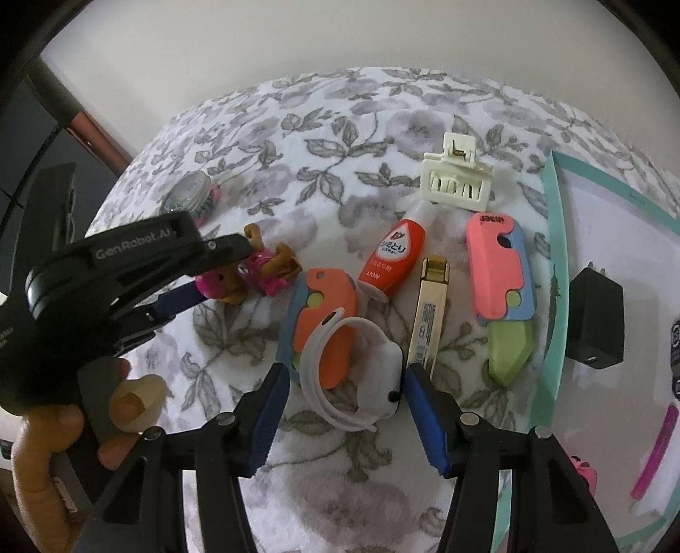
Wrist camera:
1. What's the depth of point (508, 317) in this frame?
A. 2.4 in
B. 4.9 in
B
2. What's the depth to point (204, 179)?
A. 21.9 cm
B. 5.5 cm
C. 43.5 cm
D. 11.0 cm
A
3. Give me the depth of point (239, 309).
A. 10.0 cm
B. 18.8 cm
B
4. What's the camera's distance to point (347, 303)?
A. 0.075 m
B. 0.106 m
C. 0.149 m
C
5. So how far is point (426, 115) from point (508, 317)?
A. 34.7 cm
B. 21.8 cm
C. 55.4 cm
B
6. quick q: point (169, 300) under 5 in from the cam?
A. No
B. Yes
A
